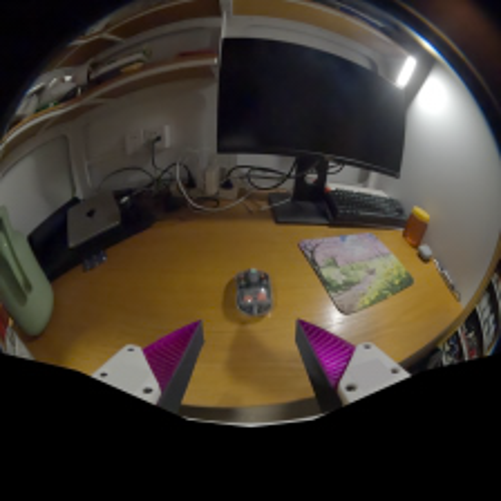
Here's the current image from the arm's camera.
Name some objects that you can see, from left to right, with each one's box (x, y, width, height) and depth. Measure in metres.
- small white object: [92, 344, 69, 61]; 0.069 m
- small white object: [125, 130, 18, 24]; 0.533 m
- white wall socket: [143, 125, 27, 25]; 0.541 m
- small white object: [204, 161, 17, 36]; 0.547 m
- transparent computer mouse: [235, 268, 38, 50]; 0.304 m
- colorful mouse pad: [300, 233, 114, 82]; 0.383 m
- black keyboard: [324, 188, 83, 40]; 0.511 m
- small white object: [338, 342, 71, 63]; 0.068 m
- small white object: [365, 172, 15, 18]; 0.676 m

